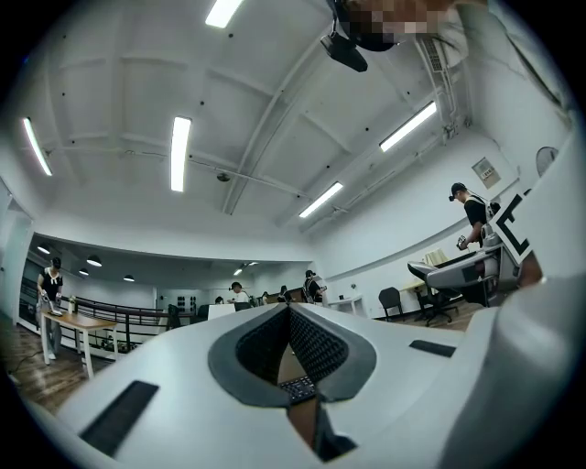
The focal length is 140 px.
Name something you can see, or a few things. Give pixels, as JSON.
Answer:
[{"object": "keyboard", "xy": [298, 388]}]

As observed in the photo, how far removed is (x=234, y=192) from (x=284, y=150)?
1.576 meters

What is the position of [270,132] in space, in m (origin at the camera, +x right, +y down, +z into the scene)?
(-0.381, -1.808, 2.096)

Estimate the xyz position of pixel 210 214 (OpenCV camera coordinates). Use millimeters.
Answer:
(-2154, -520, 3297)

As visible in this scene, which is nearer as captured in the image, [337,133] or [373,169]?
[337,133]

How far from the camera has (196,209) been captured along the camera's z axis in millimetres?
3104

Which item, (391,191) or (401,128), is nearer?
(401,128)

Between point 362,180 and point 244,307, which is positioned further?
point 362,180

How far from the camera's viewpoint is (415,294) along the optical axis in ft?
7.915

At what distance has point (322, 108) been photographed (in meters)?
1.774

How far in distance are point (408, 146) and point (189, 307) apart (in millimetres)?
8258

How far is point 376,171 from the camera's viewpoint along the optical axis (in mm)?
2983

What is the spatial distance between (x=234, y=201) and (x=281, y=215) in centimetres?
159.9

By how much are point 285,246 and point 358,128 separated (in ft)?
12.002

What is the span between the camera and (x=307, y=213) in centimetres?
333.1

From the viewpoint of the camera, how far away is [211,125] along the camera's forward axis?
175.1 centimetres

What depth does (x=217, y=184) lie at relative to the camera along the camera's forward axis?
9.377ft

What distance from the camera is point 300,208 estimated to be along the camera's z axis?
12.598ft
